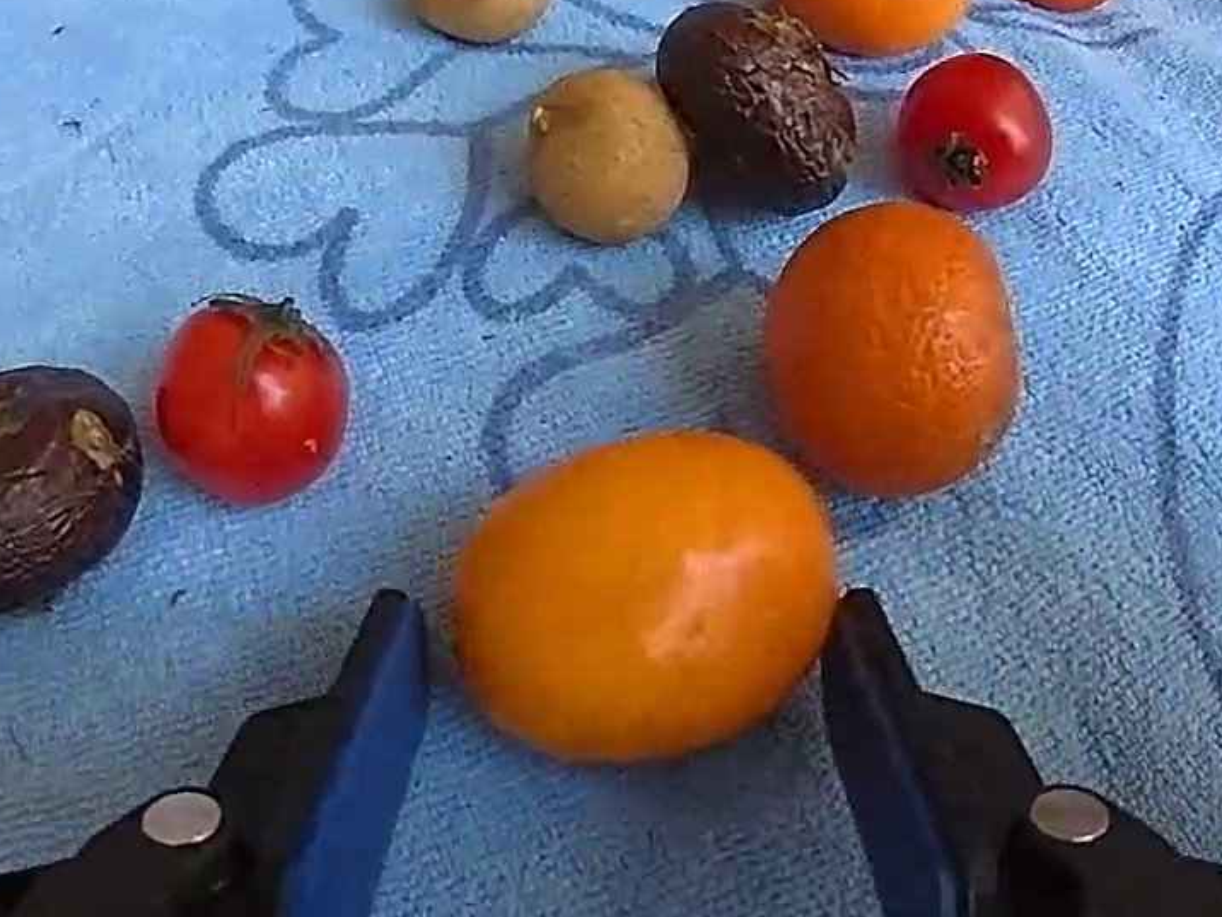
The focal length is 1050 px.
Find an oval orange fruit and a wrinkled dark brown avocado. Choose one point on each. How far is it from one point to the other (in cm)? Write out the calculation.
Oval orange fruit: pixel (651, 589), depth ~ 10.6 cm
Wrinkled dark brown avocado: pixel (16, 473), depth ~ 11.1 cm
Offset in the image plane ~ 7.6 cm
Depth offset = 11.1 - 10.6 = 0.5 cm
Distance = sqrt(offset in the image plane**2 + depth offset**2) = sqrt(7.6**2 + 0.5**2) = 7.6 cm
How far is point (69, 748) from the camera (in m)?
0.116
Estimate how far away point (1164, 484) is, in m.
0.151
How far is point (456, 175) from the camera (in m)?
0.181
